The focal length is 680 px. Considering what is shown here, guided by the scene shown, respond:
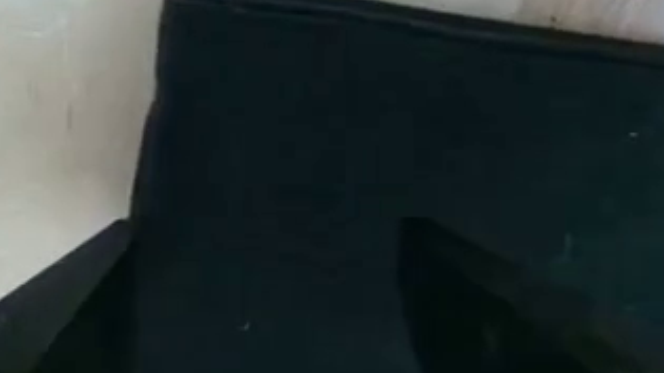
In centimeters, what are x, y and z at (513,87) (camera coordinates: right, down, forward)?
(2.9, -1.7, 11.9)

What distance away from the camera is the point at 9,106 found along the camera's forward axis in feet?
0.35

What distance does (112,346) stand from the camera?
8.3 centimetres

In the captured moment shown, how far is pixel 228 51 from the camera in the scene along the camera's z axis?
107mm

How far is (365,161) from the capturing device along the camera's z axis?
119 millimetres

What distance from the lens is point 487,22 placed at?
11.7 centimetres

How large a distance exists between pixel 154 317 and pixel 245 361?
20mm

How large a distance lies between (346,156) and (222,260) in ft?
0.10

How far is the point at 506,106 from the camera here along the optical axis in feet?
0.39

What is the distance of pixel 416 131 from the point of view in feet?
0.39

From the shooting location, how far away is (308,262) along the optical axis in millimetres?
126

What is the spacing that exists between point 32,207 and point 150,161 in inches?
0.96

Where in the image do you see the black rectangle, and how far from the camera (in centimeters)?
(275, 169), 11.7 centimeters

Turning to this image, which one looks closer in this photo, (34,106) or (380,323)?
(34,106)

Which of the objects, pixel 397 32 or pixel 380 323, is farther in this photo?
pixel 380 323

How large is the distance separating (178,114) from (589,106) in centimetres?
6.9

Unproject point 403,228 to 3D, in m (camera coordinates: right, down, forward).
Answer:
(0.011, 0.006, 0.113)
